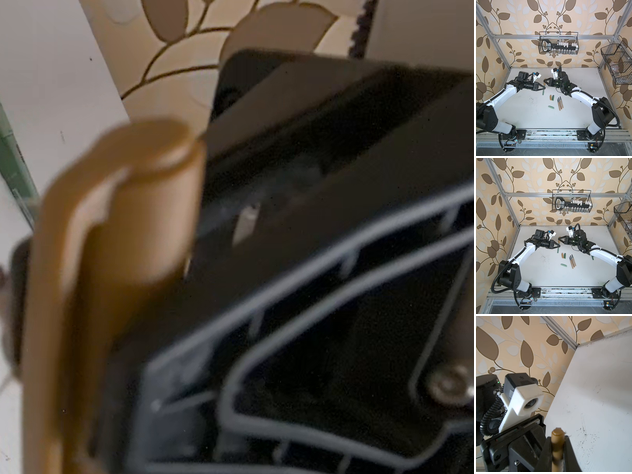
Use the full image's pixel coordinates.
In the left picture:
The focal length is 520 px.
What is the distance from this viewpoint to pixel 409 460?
0.299ft

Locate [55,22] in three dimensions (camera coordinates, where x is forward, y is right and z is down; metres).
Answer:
(0.574, -0.200, -0.218)

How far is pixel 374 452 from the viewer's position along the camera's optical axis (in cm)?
8.5

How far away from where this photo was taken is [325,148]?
96mm

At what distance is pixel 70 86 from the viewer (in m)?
0.568

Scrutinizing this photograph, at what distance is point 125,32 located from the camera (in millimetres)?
719

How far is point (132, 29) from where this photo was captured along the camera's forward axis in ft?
2.349

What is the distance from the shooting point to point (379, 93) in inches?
4.13

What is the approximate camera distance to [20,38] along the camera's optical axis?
50.2cm

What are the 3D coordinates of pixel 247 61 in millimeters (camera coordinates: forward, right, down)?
(126, 0, -35)

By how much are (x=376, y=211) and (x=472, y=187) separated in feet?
0.041

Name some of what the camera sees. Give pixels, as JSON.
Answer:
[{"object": "tan cap", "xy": [104, 312]}]
